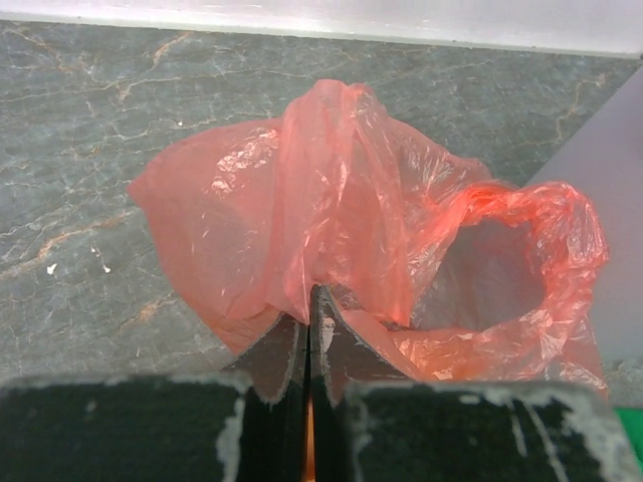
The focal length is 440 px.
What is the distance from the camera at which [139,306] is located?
15.49 inches

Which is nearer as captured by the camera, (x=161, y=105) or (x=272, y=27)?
(x=161, y=105)

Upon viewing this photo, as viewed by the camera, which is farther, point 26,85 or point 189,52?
point 189,52

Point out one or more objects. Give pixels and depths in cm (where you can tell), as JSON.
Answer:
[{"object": "trash bag", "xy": [285, 191]}, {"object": "marbled table", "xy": [4, 181], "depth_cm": 41.5}]

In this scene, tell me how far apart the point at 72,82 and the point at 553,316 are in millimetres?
522

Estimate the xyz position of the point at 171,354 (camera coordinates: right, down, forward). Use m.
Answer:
(-0.133, 0.101, 0.382)

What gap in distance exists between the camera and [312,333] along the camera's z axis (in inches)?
4.07

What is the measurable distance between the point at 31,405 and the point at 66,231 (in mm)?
437

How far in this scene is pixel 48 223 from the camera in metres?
0.41

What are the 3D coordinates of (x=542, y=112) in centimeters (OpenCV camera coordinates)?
(32.0, -18.6, 63.0)

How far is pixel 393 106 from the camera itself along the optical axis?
1.868 feet

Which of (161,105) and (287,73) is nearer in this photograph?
(161,105)

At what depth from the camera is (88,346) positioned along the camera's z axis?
1.214 ft

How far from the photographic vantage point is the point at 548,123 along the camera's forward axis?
624mm

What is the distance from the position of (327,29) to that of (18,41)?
37.8cm

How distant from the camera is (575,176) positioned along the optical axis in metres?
0.34

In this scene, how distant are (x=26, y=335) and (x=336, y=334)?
0.37m

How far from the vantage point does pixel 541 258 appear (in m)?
0.29
